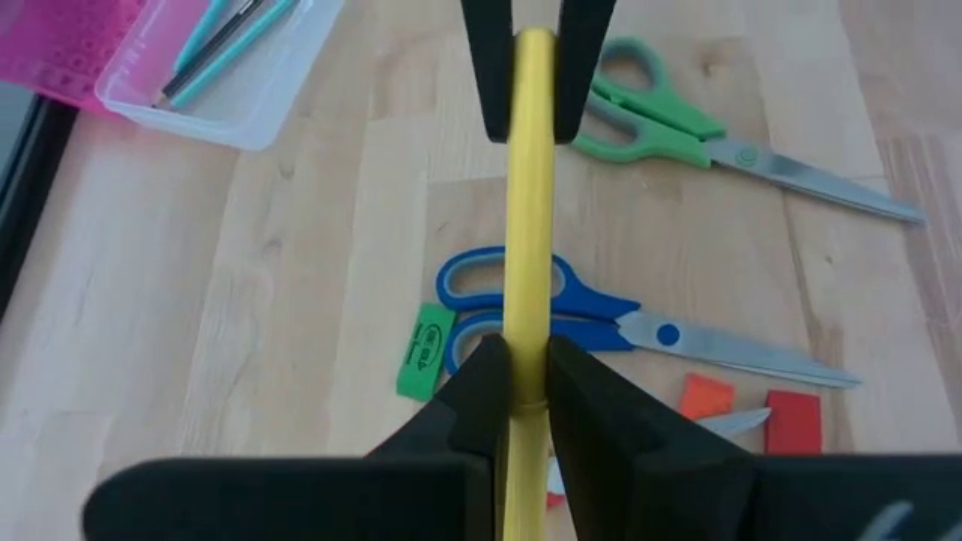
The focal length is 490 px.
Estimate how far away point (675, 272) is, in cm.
24.1
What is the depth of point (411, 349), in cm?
25.1
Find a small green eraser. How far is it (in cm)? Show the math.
Location: (418, 374)
Endpoints: (411, 398), (441, 306)
Apparent span = √((441 - 411)² + (398 - 306)²) = 97 px
Physical span ≈ 4.9 cm
Depth = focal length × physical span / apparent span = 490 × 4.9 / 97 = 24.8 cm
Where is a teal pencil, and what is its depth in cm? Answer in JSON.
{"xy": [262, 24], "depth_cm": 35.7}
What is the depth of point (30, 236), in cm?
34.5
